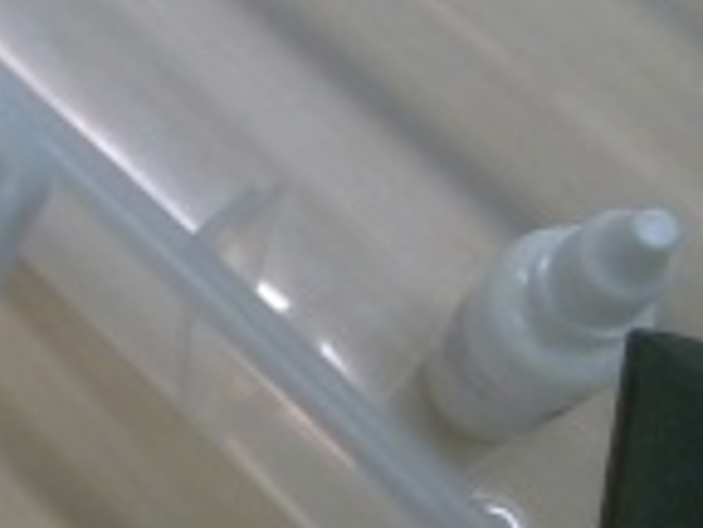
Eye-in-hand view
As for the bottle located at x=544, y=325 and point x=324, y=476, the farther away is point x=324, y=476.
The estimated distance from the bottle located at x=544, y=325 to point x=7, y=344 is 0.117 m.
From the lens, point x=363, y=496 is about 0.234 m away.
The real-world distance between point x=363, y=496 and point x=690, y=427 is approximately 0.147 m.
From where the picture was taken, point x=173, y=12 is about 0.267 m away.
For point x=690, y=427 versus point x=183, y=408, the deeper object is point x=183, y=408.
